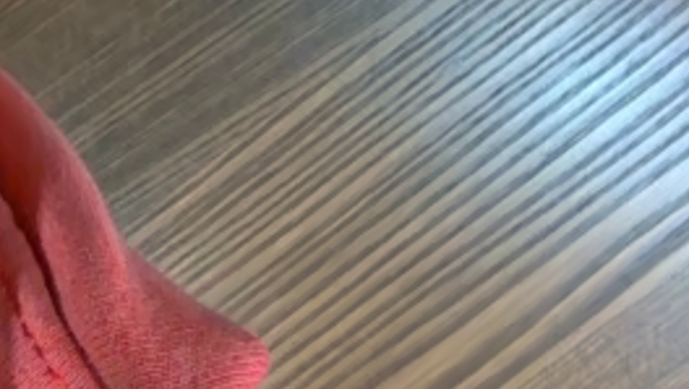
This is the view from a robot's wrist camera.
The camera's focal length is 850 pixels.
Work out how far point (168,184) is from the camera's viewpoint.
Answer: Approximately 0.264 metres
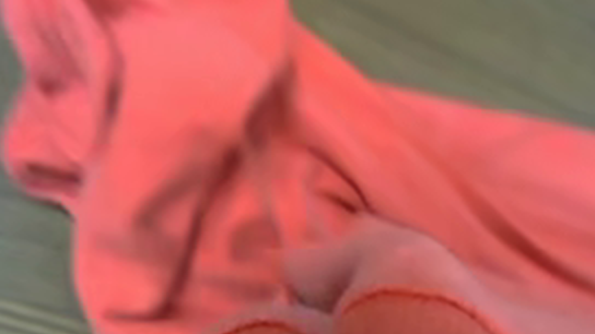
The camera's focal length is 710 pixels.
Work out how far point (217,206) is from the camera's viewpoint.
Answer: Approximately 0.282 metres
